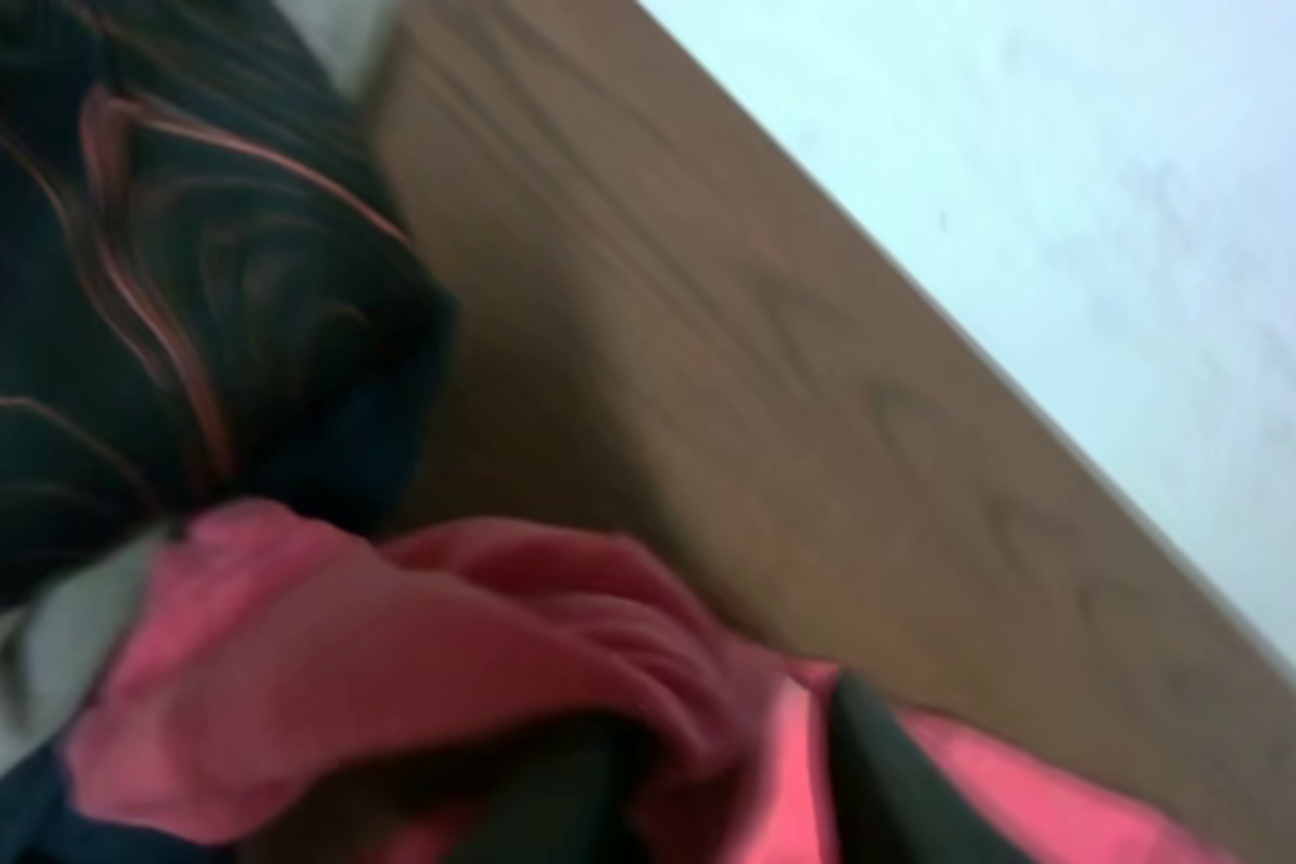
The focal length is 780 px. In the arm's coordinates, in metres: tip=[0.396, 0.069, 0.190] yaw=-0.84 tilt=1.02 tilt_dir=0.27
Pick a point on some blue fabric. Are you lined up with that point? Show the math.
Blue fabric: pixel (20, 826)
Going straight down, the gripper lands at: (348, 743)
Gap right in the image ≈ -0.072 m
Gap up in the image ≈ -0.020 m
Image right, in the arm's axes = (cos(yaw), sin(yaw)) = (cos(-0.84), sin(-0.84)) = (0.667, -0.745)
Image up, in the arm's axes = (-sin(yaw), cos(yaw)) = (0.745, 0.667)
Move = gap right * image right + gap up * image up = -0.072 * (0.667, -0.745) + (-0.020) * (0.745, 0.667) = (-0.063, 0.040) m
New position = tip + move = (0.396, 0.069) + (-0.063, 0.040) = (0.333, 0.109) m
Distance to move = sqrt((-0.063)^2 + 0.040^2) = 0.075 m
Lined up (within 0.02 m)? 0.075 >= 0.02, so no
